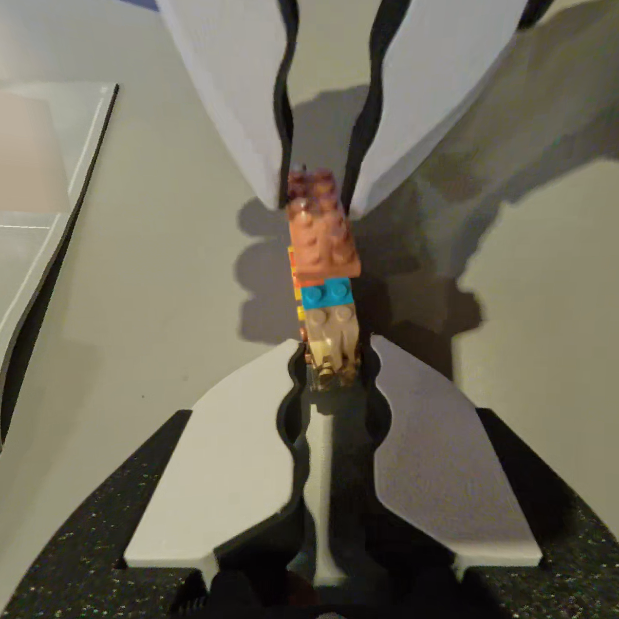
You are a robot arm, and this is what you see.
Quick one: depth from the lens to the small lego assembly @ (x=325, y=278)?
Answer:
12.0 cm
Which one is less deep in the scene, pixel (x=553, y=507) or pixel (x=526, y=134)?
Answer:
pixel (x=553, y=507)
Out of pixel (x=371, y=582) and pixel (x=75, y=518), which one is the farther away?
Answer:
pixel (x=371, y=582)
